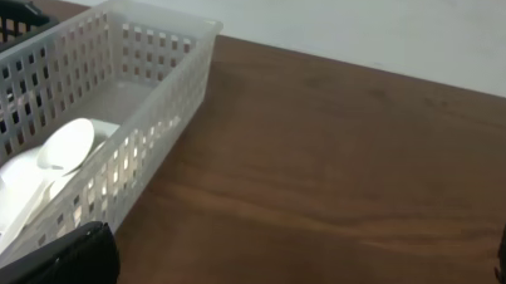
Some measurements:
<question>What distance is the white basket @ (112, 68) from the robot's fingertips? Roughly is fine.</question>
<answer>0.41 m.</answer>
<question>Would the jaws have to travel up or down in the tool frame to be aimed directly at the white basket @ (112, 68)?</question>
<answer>Down.</answer>
